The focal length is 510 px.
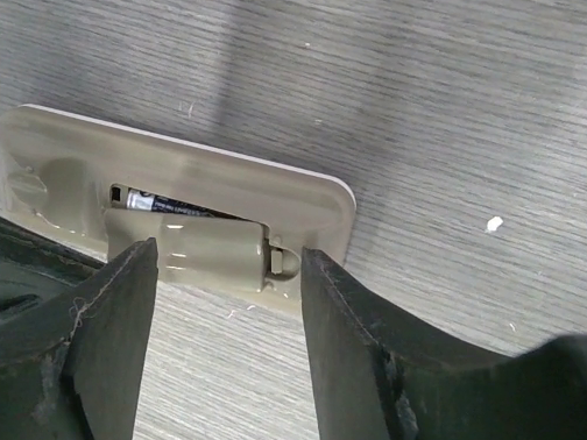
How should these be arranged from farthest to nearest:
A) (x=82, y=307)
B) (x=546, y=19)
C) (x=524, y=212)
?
(x=524, y=212) > (x=546, y=19) > (x=82, y=307)

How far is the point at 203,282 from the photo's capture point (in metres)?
0.166

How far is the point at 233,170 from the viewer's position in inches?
6.03

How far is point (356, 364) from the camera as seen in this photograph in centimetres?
8.1

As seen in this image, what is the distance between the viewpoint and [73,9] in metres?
0.160

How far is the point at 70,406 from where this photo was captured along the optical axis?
71mm

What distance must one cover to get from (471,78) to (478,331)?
0.084 metres

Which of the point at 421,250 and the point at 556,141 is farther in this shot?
the point at 421,250

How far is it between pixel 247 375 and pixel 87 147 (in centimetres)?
11.5

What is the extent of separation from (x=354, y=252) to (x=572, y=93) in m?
0.077

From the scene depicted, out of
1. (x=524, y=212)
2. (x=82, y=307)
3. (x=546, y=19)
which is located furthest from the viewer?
(x=524, y=212)

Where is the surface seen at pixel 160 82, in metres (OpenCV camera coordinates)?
(-0.045, -0.047, 0.165)

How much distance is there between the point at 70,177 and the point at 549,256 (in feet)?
0.507

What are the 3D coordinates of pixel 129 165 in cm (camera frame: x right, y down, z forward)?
(-5.3, -1.8, 15.8)

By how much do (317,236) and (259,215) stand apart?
19 millimetres

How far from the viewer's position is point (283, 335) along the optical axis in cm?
19.9

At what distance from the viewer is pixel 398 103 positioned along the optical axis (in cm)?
15.0

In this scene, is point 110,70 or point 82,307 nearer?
point 82,307

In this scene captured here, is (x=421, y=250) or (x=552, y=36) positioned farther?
(x=421, y=250)

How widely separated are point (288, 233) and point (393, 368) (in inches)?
3.57

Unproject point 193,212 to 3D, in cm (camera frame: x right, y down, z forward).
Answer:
(-3.2, -0.2, 15.9)

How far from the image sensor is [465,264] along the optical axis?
0.167 metres

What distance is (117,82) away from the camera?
0.552ft
